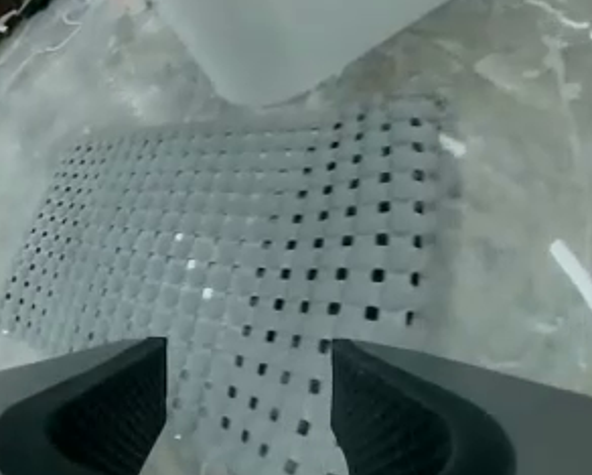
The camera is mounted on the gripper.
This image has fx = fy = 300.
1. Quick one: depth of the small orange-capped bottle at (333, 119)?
This photo doesn't show any small orange-capped bottle.
